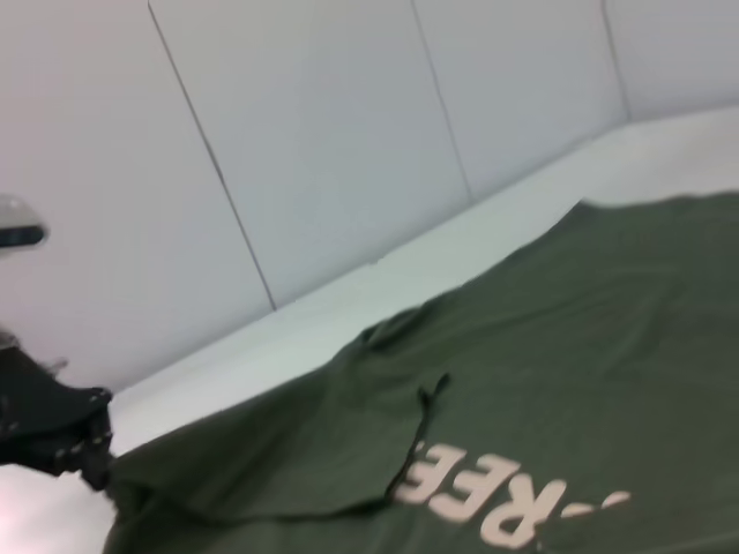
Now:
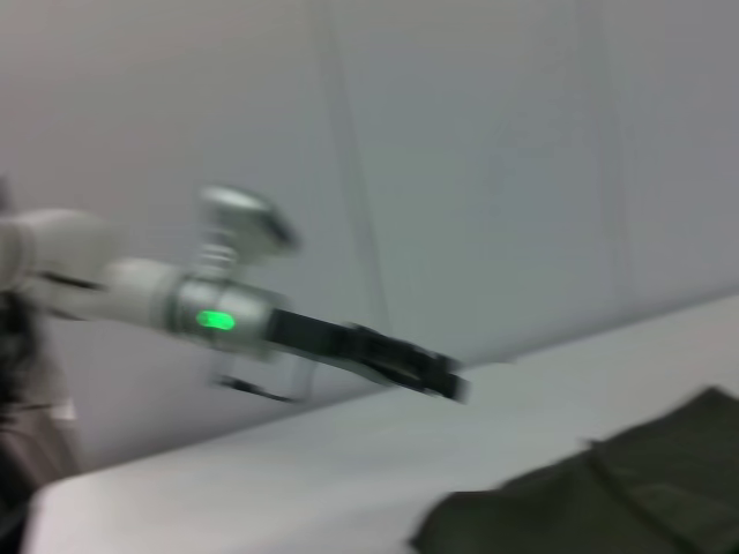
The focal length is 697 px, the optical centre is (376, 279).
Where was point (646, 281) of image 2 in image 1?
[487, 167]
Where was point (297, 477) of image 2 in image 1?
[216, 393]
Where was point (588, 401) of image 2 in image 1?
[460, 266]
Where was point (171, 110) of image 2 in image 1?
out of view
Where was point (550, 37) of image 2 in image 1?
out of view
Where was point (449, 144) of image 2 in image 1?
[285, 68]
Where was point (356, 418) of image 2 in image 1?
[259, 338]
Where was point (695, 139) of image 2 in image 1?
[501, 31]
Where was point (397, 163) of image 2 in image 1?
[240, 93]
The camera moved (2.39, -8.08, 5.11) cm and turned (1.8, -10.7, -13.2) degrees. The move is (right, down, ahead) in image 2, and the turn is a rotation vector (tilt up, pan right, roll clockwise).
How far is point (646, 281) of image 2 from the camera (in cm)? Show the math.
In image 1: (487, 167)
Lens distortion: small
Corrected for the turn = (487, 167) rotated by (-1.8, 10.7, 13.2) degrees = (646, 229)
Parallax in y = 229 - 281 = -52 px
Pixels from centre = 229 - 279 = -50 px
Depth = (focal length * move down - pixels from centre * move ahead) / parallax = (697 * (-8.08) - (-50) * 5.11) / (-52) = (-5631.76 - (-255.5)) / (-52) = -5376.26 / (-52) = 103.4 cm
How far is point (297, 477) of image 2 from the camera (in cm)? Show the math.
In image 1: (216, 393)
Lens distortion: small
Corrected for the turn = (216, 393) rotated by (-1.8, 10.7, 13.2) degrees = (324, 388)
Parallax in y = 388 - 477 = -89 px
Pixels from centre = 388 - 279 = 109 px
Depth = (focal length * move down - pixels from centre * move ahead) / parallax = (697 * (-8.08) - 109 * 5.11) / (-89) = (-5631.76 - 556.99) / (-89) = -6188.75 / (-89) = 69.5 cm
